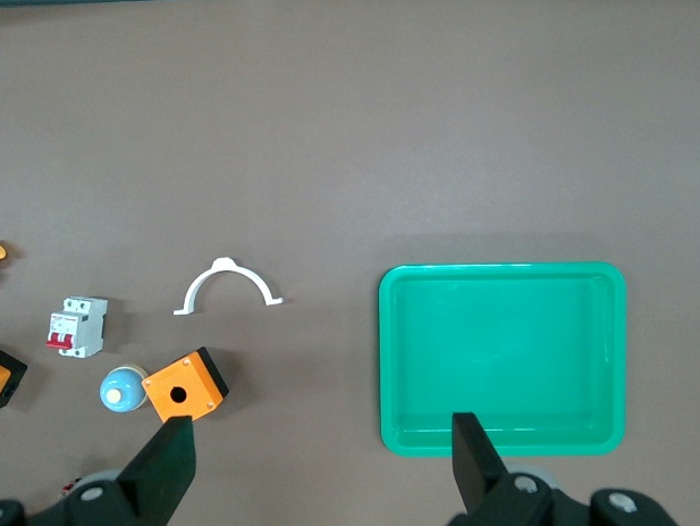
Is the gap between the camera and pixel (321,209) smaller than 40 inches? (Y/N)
Y

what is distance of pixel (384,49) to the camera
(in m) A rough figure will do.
0.60 metres

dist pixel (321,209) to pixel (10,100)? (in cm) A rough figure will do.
47 centimetres

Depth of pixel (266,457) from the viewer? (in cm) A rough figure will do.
63 centimetres

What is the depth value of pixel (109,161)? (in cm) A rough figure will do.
62 centimetres

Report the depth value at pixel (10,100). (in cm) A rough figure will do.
62 centimetres

